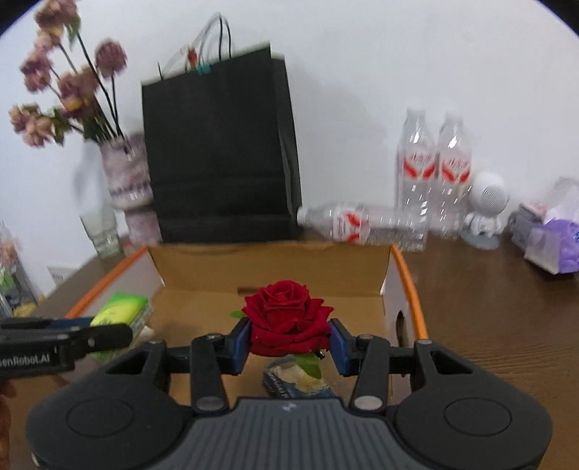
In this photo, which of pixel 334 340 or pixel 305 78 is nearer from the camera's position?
pixel 334 340

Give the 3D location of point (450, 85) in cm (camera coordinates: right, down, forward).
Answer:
(27.9, -30.6, 33.5)

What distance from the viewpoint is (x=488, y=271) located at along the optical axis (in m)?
0.33

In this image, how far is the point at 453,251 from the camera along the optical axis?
1.303 feet

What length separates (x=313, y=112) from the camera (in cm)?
42.5

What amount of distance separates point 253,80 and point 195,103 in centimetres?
10.6

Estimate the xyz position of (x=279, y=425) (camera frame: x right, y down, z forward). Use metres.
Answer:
(-0.003, 0.035, 0.049)

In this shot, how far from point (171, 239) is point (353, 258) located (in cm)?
34.4

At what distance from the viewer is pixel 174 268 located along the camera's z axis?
0.35 m

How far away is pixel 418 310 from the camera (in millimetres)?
189

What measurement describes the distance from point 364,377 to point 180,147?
0.44 meters

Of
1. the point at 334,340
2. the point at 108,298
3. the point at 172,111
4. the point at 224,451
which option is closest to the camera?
the point at 224,451

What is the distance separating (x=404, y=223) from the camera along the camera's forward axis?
389mm

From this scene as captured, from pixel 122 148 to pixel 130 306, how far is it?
38.1cm

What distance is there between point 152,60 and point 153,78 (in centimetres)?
4.7

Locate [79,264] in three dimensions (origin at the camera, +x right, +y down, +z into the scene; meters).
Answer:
(-0.821, 0.018, 0.801)

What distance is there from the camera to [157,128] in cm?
37.9

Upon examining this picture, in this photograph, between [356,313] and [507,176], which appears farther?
[507,176]

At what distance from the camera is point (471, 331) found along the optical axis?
0.24m

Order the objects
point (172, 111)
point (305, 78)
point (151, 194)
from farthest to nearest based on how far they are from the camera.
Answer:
point (151, 194)
point (305, 78)
point (172, 111)

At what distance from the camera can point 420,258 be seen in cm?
38.6

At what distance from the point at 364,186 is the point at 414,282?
8.69 inches
